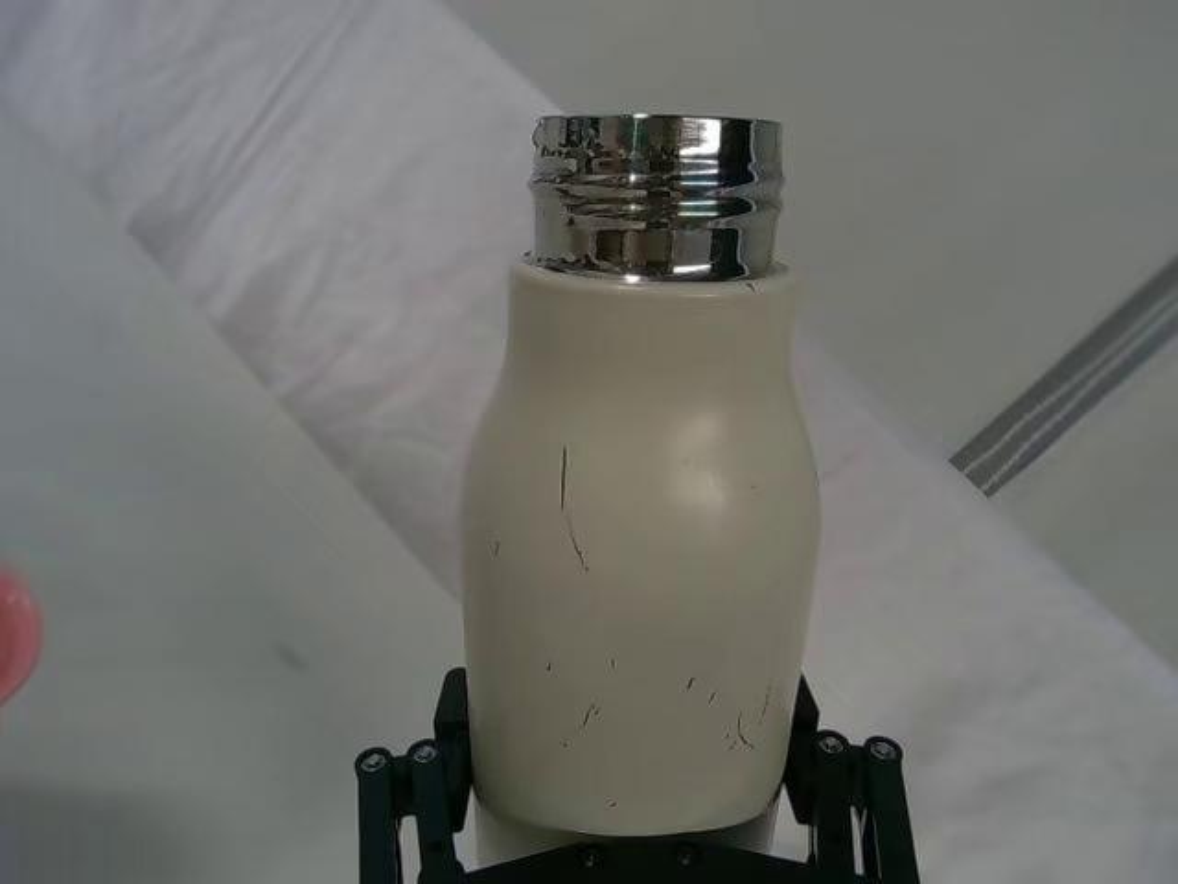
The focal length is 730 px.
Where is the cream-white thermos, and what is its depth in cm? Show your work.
Location: (637, 608)
Opposite edges: (641, 115), (641, 835)
Apparent size = 835 − 115 = 720 px
True size ≈ 11.9 cm
Depth = focal length × true size / apparent size = 730 × 11.9 / 720 = 12.1 cm
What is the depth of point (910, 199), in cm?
70.5
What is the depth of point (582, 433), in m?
0.110
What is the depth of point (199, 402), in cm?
48.9
